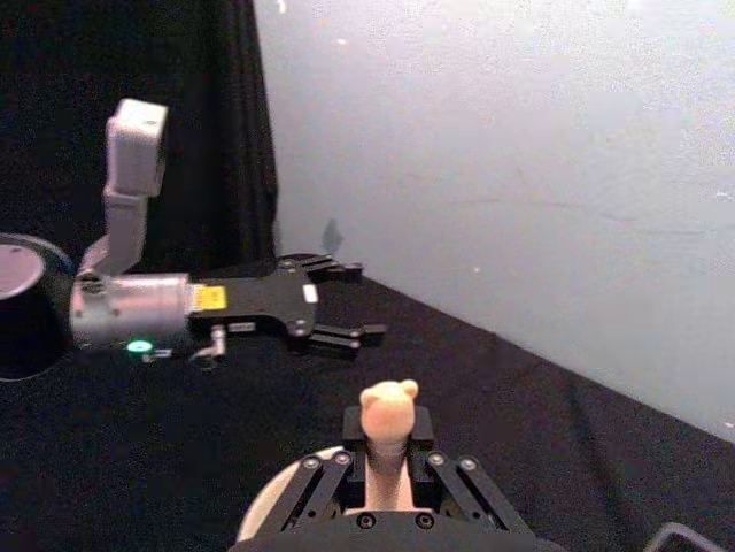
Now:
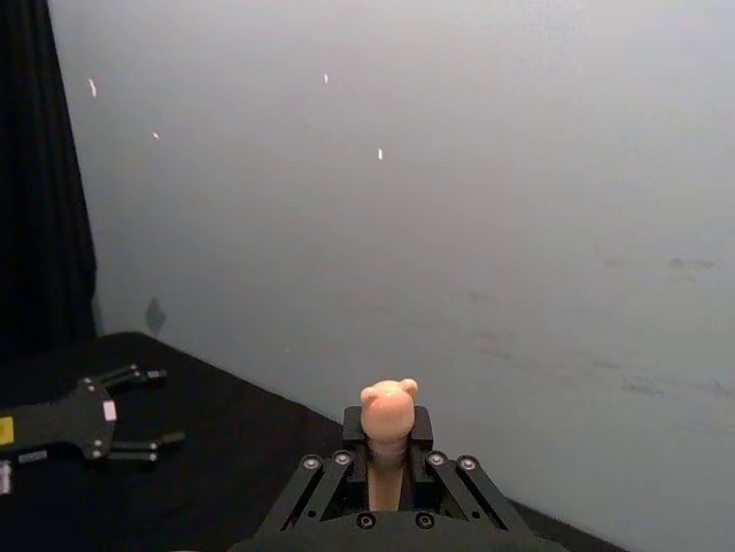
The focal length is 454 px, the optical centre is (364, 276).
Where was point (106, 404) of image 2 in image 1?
[306, 287]
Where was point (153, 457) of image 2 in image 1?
[354, 344]
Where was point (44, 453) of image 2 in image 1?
[251, 325]
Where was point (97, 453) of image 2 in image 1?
[300, 332]
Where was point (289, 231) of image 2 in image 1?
[492, 128]
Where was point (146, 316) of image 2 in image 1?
[323, 237]
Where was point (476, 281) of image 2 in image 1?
out of view
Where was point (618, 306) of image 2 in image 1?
out of view
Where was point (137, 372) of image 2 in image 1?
[333, 261]
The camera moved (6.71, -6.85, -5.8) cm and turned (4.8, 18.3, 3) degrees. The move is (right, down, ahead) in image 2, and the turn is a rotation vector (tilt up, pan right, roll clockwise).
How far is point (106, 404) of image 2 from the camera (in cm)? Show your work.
In image 1: (306, 287)
Lens distortion: small
Corrected for the turn = (306, 287) rotated by (-4.8, -18.3, -3) degrees = (148, 336)
Disparity in y = 336 - 404 = -68 px
Pixels from centre = 336 - 276 = 60 px
Depth = (focal length · move down - pixels from centre · move ahead) / disparity = (454 · (-6.85) - 60 · (-5.8)) / (-68) = (-3109.9 - (-348)) / (-68) = -2761.9 / (-68) = 40.6 cm
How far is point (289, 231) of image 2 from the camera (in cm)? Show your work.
In image 1: (492, 128)
Lens distortion: small
Corrected for the turn = (492, 128) rotated by (-4.8, -18.3, -3) degrees = (336, 171)
Disparity in y = 171 - 231 = -60 px
Pixels from centre = 171 - 276 = -105 px
Depth = (focal length · move down - pixels from centre · move ahead) / disparity = (454 · (-6.85) - (-105) · (-5.8)) / (-60) = (-3109.9 - 609) / (-60) = -3718.9 / (-60) = 62.0 cm
